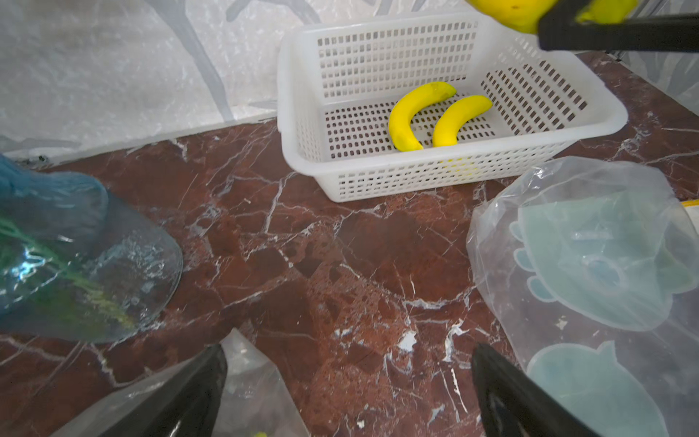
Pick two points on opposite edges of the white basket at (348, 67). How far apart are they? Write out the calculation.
Real size ≈ 35.4 cm
Opposite edges: (278, 120), (593, 74)
Size in the image = sqrt((593 - 278)^2 + (120 - 74)^2) = 318 px
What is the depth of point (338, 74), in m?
0.398
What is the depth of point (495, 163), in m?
0.283
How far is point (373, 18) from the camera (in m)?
0.360
